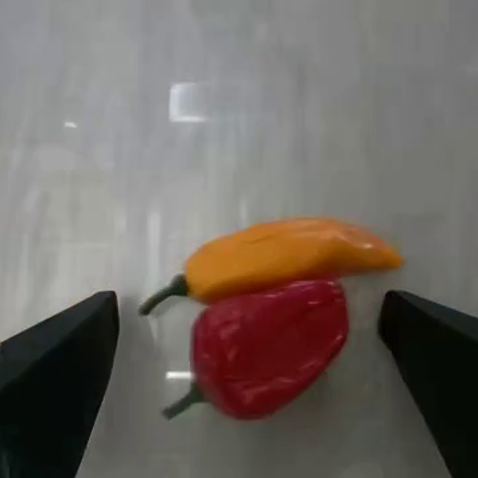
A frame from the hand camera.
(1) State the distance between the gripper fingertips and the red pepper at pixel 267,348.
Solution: It measures 0.022 metres.
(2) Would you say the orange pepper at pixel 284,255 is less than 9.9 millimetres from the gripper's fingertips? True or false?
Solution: False.
